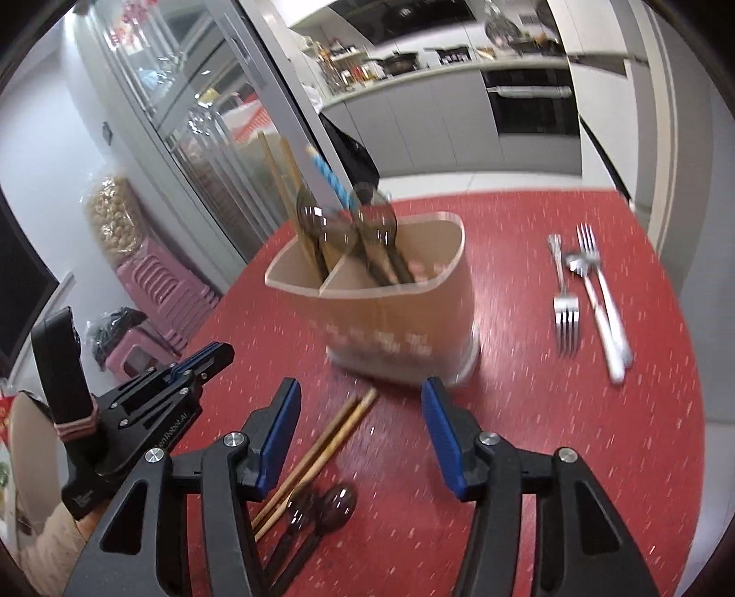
Seen from the camera, the surface at (226, 378) lies at a depth of 373 mm.
In camera coordinates, the pale utensil holder at (404, 312) has a depth of 172 mm.
The red desk at (528, 441) lies at roughly 178 mm from the camera.
Between the surface at (201, 431) and the surface at (141, 213), the one closer to the camera is the surface at (201, 431).
The surface at (462, 363) appears at a camera distance of 224 mm.
